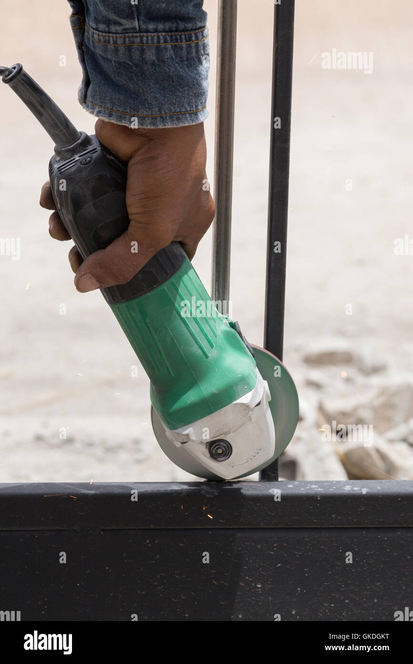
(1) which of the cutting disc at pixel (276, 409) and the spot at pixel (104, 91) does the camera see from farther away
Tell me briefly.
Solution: Farther: the cutting disc at pixel (276, 409)
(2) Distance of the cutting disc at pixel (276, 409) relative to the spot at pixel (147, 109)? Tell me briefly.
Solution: ~25.9 centimeters
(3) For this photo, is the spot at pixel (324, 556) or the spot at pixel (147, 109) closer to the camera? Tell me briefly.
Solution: The nearer one is the spot at pixel (147, 109).
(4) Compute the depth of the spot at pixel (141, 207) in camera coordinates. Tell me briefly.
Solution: Approximately 65.6 centimeters.
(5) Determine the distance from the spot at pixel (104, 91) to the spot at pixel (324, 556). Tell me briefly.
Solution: It comes to 36.1 centimeters.
